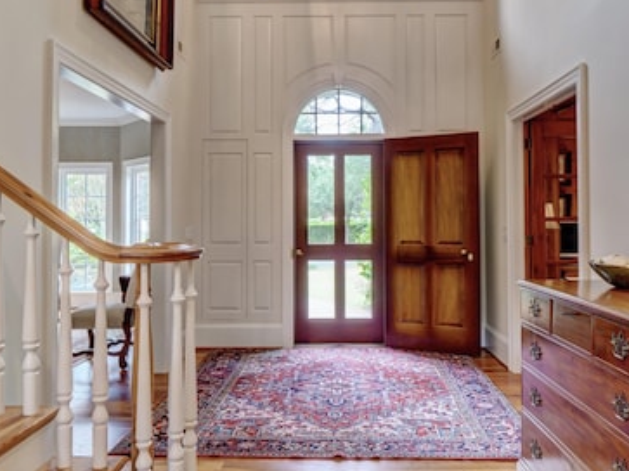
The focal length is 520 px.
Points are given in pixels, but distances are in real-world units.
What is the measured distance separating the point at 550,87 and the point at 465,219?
146 cm

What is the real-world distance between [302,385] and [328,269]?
1.46 metres

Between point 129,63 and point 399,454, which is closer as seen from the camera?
point 399,454

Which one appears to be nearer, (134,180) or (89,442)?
(89,442)

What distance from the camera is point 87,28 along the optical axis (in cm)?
288

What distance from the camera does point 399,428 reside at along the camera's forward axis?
298 cm

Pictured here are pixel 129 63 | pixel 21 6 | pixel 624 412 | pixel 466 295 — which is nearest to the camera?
pixel 624 412

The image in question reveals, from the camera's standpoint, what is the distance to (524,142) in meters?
4.02

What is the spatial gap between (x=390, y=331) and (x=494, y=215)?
1391mm

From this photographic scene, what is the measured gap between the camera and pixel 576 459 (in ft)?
5.86

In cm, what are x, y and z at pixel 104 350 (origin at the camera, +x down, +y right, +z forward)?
(38, -70, 180)

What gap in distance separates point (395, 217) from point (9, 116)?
10.5ft

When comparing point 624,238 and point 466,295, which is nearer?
point 624,238

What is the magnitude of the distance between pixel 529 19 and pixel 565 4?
0.60 metres

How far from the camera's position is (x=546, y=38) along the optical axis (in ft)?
11.0

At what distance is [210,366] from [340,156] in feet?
7.19

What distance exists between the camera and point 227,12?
4.87 m

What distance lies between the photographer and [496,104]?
14.7 ft

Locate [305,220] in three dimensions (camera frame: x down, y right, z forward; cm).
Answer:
(-14, -7, 497)

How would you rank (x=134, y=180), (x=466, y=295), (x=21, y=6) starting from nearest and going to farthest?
(x=21, y=6)
(x=466, y=295)
(x=134, y=180)

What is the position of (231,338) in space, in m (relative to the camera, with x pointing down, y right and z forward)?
(0.94, -0.75, 4.89)

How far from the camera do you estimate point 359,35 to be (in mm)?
4812

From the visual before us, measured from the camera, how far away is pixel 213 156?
16.1 ft
